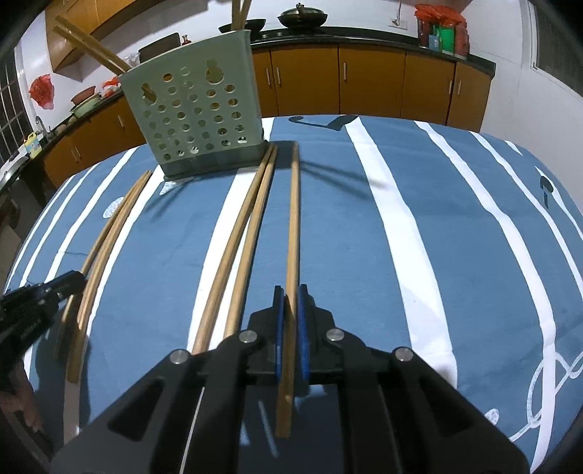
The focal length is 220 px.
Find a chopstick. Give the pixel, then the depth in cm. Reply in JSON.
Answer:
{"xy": [293, 219], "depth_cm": 16.9}

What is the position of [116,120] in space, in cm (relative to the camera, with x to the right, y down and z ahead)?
(-130.6, -88.4, 112.2)

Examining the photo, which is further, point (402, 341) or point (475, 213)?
point (475, 213)

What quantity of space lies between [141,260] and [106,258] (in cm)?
5.3

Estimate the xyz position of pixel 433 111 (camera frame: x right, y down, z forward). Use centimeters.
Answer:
(96.9, -85.5, 110.4)

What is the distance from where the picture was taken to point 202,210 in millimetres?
193

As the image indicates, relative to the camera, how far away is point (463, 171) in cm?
20.6

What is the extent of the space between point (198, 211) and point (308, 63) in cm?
125.2

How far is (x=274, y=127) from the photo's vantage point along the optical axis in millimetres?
292

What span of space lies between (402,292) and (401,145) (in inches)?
8.13

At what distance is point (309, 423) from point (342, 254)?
0.109 meters

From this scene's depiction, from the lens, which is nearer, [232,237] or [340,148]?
[232,237]

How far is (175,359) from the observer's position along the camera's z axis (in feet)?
0.204

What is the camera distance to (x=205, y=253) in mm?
161

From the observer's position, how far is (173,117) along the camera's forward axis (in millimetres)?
176

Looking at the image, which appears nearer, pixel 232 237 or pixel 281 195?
pixel 232 237

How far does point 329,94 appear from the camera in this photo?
1128 mm

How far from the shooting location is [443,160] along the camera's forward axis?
22.1 centimetres
